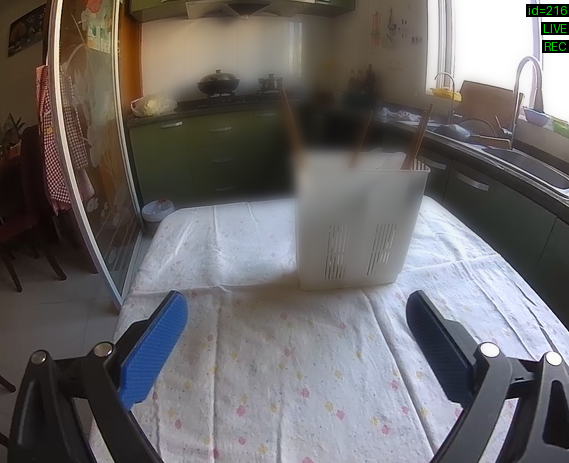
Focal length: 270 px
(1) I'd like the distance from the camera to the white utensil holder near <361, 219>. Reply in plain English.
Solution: The range from the camera to the white utensil holder near <361, 219> is 27.0cm.
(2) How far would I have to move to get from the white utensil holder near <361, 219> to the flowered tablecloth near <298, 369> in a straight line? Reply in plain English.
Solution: Measured in 3D, the distance from the white utensil holder near <361, 219> to the flowered tablecloth near <298, 369> is 16.6cm.
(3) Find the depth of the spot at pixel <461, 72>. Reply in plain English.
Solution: The spot at pixel <461, 72> has a depth from the camera of 112.0cm.
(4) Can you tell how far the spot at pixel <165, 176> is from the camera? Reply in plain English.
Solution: Measured from the camera, the spot at pixel <165, 176> is 173.0cm away.
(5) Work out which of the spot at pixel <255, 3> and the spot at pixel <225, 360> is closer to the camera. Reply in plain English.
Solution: In the comparison between the spot at pixel <255, 3> and the spot at pixel <225, 360>, the closer to the camera is the spot at pixel <225, 360>.
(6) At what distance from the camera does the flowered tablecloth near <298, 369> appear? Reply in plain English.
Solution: The camera's distance to the flowered tablecloth near <298, 369> comes out to 23.3cm.
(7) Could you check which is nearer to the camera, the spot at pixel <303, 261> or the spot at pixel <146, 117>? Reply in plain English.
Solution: For the spot at pixel <303, 261> versus the spot at pixel <146, 117>, closer to the camera is the spot at pixel <303, 261>.
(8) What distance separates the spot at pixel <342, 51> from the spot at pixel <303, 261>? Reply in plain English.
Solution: Between the spot at pixel <342, 51> and the spot at pixel <303, 261>, the distance is 235.5cm.
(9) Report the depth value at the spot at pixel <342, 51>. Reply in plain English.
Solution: Measured from the camera, the spot at pixel <342, 51> is 193.1cm away.
